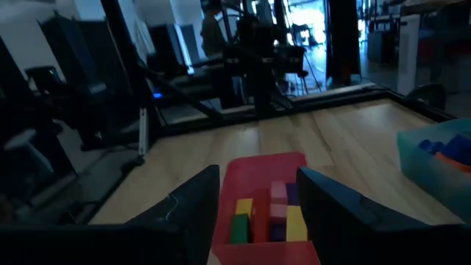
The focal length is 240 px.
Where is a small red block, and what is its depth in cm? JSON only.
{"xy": [278, 209], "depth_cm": 32.9}
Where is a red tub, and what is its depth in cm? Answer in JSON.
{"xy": [252, 171], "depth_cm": 41.1}
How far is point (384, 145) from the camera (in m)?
0.478
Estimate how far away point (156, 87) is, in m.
0.726
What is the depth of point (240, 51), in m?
0.530
